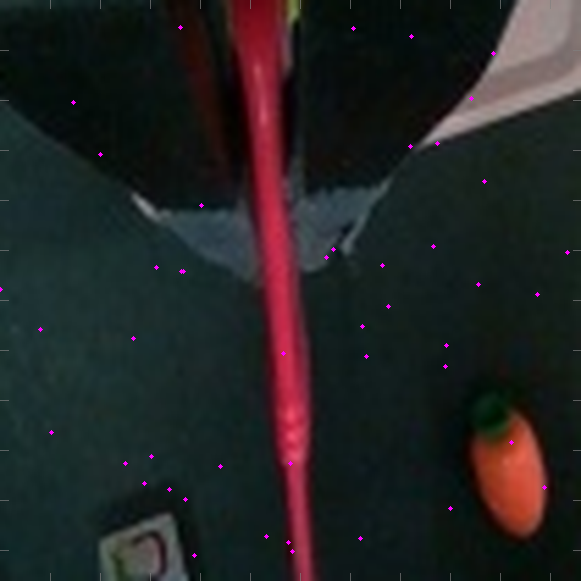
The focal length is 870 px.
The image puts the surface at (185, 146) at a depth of 100 mm.
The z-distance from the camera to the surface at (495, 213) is 417 mm.
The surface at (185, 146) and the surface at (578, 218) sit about 370 mm from each other.
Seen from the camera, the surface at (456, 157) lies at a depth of 397 mm.
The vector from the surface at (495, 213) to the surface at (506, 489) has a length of 118 mm.
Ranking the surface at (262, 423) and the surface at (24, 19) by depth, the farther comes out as the surface at (262, 423).
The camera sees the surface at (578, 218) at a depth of 435 mm.
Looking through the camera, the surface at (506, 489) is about 461 mm away.
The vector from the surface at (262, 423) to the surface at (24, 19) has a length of 355 mm.
